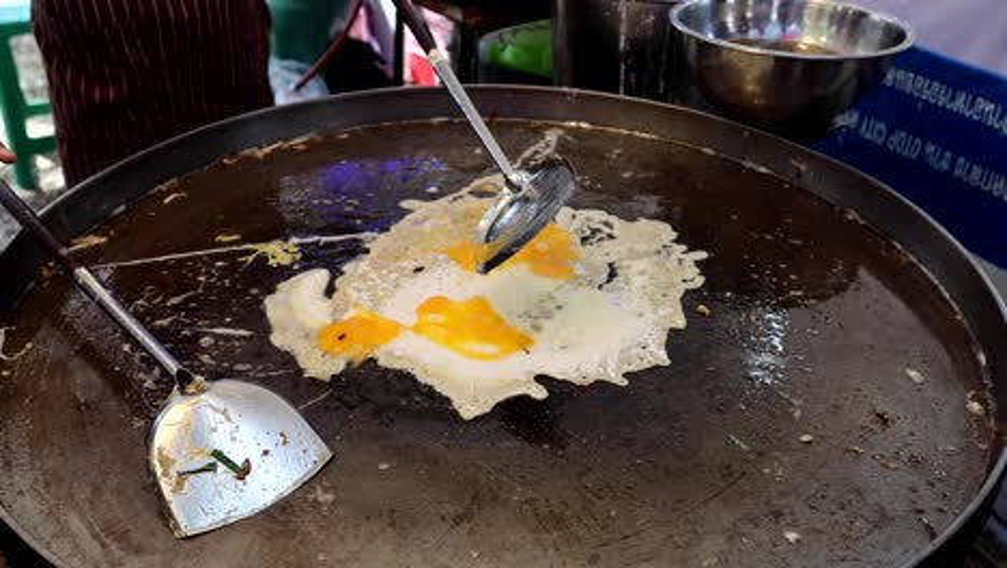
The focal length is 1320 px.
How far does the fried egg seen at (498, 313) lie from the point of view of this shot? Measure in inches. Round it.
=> roughly 39 in
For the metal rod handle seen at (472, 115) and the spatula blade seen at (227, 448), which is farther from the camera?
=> the metal rod handle
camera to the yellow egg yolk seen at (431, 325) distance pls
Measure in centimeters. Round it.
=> roughly 97 cm
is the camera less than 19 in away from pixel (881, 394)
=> no
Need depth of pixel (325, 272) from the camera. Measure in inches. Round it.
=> roughly 41 in
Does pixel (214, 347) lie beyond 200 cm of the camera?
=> no
